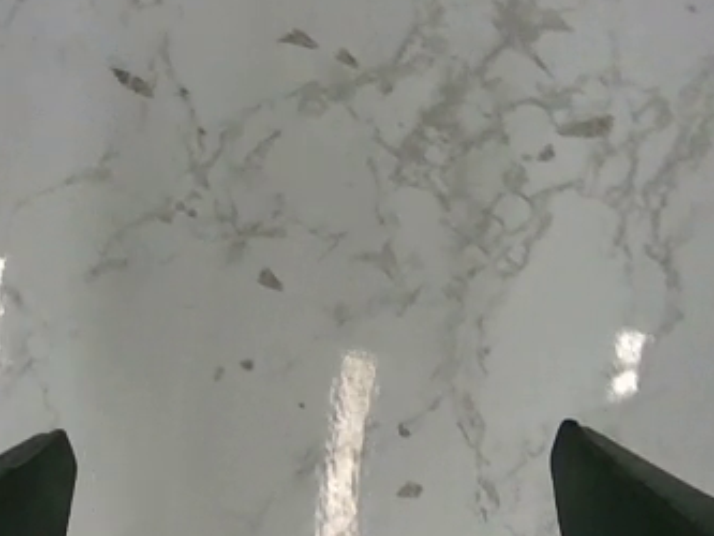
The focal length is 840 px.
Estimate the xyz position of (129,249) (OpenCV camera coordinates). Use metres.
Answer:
(-0.084, -0.006, 0.308)

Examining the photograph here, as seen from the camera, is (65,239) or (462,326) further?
(462,326)

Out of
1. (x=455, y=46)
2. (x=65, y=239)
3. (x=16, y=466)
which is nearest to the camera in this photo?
(x=16, y=466)

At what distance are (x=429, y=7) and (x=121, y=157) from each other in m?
0.134

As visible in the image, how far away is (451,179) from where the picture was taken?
0.344 meters

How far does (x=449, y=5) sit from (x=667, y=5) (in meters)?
0.099

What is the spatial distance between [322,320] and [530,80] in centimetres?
13.0

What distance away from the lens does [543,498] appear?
0.357 meters

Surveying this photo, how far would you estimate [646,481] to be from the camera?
0.115m

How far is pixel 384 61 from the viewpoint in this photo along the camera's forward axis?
13.21 inches

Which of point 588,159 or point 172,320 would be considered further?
point 588,159

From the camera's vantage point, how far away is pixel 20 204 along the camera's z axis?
11.70 inches

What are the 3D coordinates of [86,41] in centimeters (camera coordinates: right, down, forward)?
(-9.7, -8.0, 30.4)

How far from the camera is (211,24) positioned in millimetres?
316

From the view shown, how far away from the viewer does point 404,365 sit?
0.339 metres

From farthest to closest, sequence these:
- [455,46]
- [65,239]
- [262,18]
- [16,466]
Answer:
1. [455,46]
2. [262,18]
3. [65,239]
4. [16,466]

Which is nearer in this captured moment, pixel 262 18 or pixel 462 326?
pixel 262 18

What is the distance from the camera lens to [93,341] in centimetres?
30.4

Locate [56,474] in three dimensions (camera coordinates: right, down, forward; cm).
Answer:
(-5.0, 3.5, 13.6)

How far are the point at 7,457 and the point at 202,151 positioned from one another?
204mm

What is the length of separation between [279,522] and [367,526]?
0.037 metres

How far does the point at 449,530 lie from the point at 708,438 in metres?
0.129

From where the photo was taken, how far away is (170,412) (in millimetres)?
312
